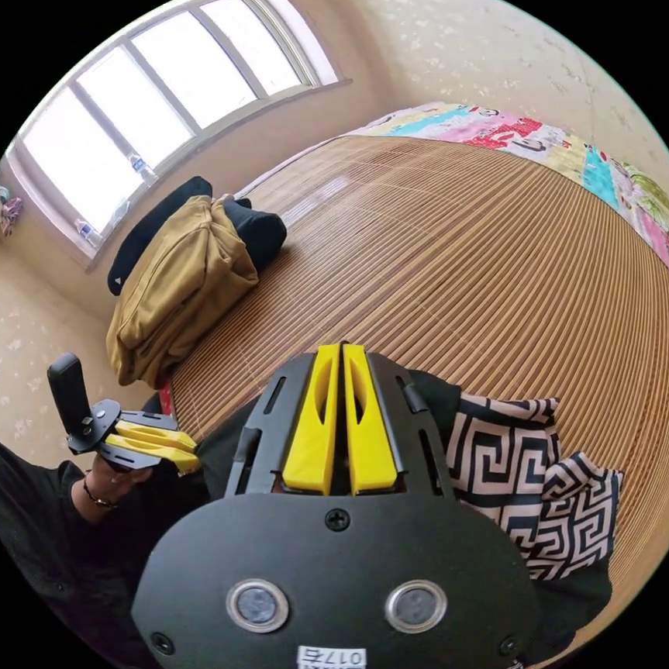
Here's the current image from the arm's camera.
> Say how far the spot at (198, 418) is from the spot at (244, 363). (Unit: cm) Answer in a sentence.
From the spot at (198, 418) to the spot at (244, 363) it is 10.1 cm.
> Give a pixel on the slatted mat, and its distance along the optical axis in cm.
(469, 268), 21.5 cm
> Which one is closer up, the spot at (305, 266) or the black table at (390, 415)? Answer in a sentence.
There isn't a black table in this view.
